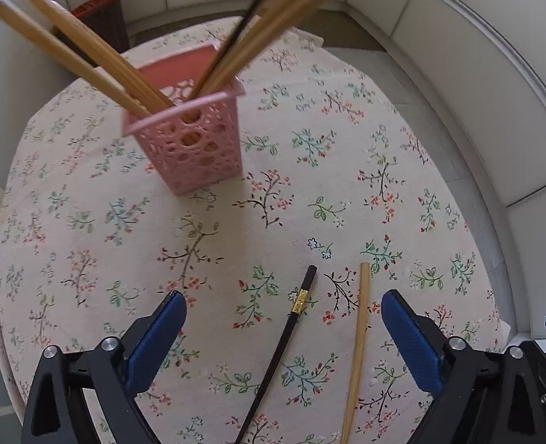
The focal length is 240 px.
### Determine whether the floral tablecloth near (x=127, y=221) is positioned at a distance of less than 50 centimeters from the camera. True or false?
True

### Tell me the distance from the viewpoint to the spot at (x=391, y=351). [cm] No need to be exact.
18

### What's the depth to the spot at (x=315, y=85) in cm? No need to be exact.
28

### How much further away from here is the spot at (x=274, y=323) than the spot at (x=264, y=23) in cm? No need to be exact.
10

